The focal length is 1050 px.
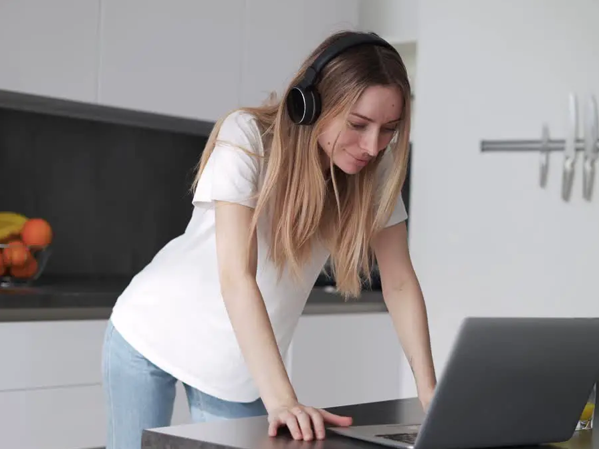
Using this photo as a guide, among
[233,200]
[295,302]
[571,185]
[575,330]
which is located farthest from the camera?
[571,185]

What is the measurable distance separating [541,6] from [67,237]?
1.77 m

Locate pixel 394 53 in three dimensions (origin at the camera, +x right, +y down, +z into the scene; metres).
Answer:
(0.14, -0.26, 1.59)

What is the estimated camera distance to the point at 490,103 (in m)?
3.67

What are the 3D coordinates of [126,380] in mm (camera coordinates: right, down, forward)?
(-291, 262, 1772)

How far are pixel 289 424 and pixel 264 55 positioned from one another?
2519 millimetres

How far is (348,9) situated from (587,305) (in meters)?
1.37

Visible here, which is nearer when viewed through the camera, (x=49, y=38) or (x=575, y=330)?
(x=575, y=330)

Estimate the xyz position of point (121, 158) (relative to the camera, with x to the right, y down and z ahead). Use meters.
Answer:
(-0.61, -0.23, 3.62)

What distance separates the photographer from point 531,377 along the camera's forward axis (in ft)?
3.89

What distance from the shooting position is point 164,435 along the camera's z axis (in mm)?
1159

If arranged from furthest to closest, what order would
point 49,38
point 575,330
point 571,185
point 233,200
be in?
point 571,185 → point 49,38 → point 233,200 → point 575,330

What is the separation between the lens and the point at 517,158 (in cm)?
361

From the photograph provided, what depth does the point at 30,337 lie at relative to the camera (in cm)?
259

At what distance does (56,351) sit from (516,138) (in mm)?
1776

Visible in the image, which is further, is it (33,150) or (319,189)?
(33,150)

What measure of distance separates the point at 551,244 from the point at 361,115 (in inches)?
85.6

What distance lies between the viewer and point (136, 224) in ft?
12.1

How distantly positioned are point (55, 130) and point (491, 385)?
8.28ft

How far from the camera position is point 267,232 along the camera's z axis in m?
1.67

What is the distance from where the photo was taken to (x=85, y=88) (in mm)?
3029

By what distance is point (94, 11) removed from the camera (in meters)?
3.04

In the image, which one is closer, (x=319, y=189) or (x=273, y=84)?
(x=319, y=189)
